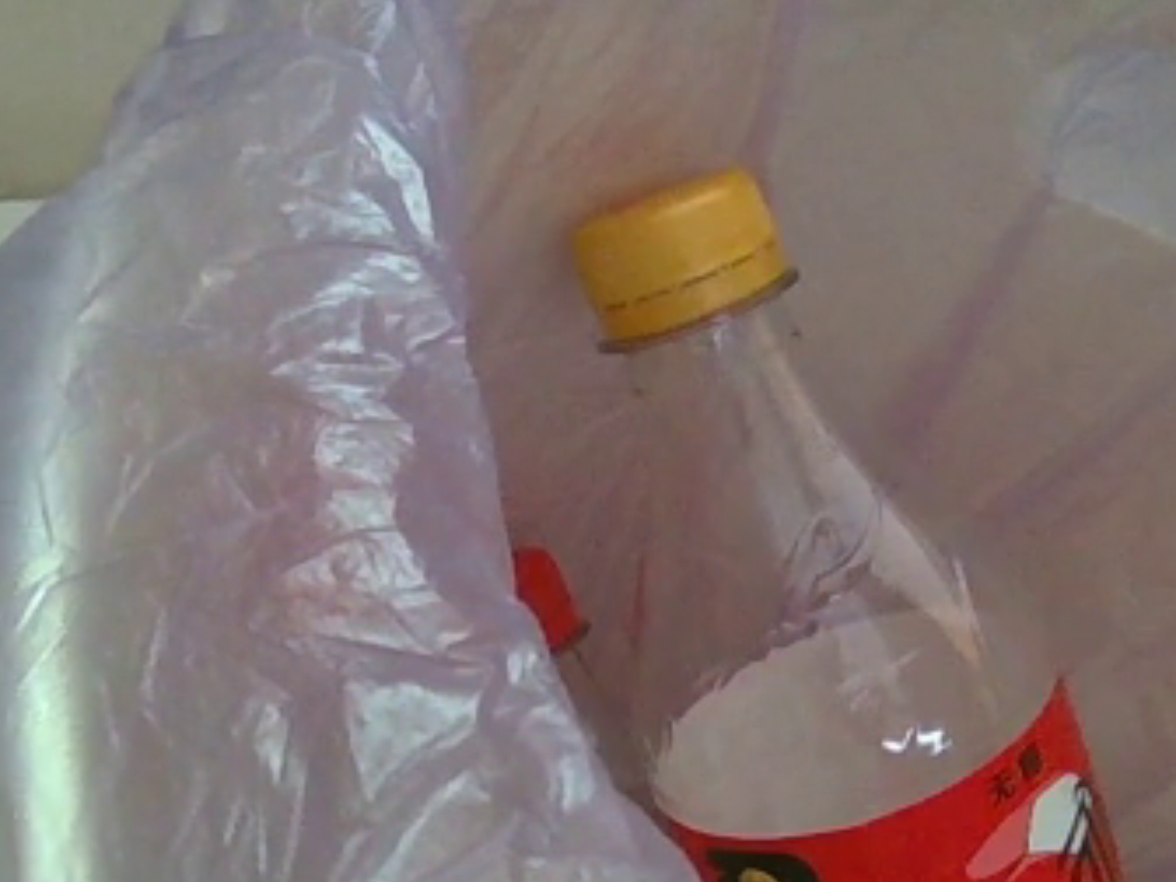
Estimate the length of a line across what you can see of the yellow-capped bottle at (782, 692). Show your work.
Physical span ~ 6.3 cm
Endpoints: (645, 754), (1006, 592)
Span in pixels = sqrt((1006 - 645)**2 + (754 - 592)**2) = 396 px
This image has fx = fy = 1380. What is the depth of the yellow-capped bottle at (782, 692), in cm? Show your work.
Depth = focal length * physical span / span in pixels = 1380 * 6.3 / 396 = 22.0 cm
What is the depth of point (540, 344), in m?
0.218
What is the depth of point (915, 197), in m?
0.230
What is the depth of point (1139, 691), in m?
0.286
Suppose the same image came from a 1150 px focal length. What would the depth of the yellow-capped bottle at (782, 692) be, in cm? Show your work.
Depth = focal length * physical span / span in pixels = 1150 * 6.3 / 396 = 18.3 cm
